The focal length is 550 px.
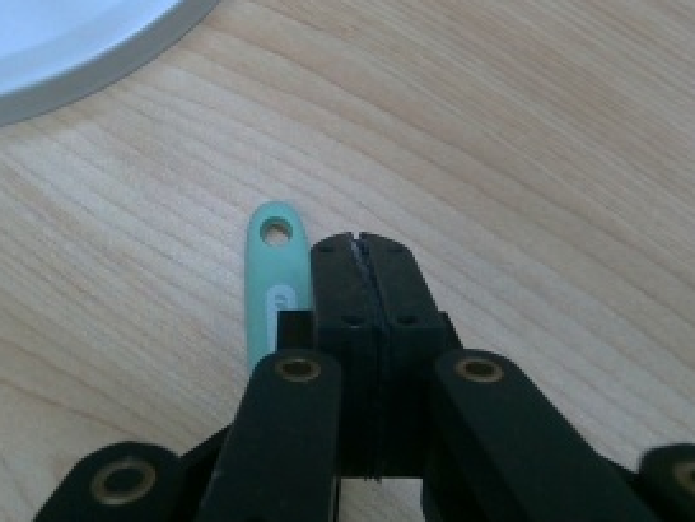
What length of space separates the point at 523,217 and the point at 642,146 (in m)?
0.042

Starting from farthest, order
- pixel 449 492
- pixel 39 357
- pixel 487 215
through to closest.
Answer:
pixel 487 215, pixel 39 357, pixel 449 492

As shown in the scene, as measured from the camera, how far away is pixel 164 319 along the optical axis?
0.132 meters

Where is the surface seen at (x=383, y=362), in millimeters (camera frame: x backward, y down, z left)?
(-80, 15, -5)

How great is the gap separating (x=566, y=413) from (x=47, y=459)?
0.120 meters

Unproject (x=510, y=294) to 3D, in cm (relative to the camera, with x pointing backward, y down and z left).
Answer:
(-14.2, 0.8, -4.1)

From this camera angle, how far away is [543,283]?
5.64 inches

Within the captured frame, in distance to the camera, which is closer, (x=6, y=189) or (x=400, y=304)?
(x=400, y=304)

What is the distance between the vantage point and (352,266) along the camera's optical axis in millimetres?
97

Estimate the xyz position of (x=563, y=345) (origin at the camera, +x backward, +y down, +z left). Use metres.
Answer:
(-0.139, 0.020, -0.053)

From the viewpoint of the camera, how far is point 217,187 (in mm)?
143

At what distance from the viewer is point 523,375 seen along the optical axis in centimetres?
7.3

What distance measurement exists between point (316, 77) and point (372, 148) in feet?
0.088

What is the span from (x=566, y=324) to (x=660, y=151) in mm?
58

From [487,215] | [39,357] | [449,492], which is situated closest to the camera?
[449,492]

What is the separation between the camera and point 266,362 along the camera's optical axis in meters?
0.074

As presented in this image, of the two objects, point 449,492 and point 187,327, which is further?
point 187,327

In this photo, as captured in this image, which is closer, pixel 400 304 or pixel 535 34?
pixel 400 304

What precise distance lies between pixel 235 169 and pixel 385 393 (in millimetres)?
85

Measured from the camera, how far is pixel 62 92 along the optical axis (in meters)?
0.142

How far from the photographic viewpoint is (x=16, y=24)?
142 millimetres

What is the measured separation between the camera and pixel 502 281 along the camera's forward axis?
0.142 m

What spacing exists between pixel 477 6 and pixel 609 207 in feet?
0.233
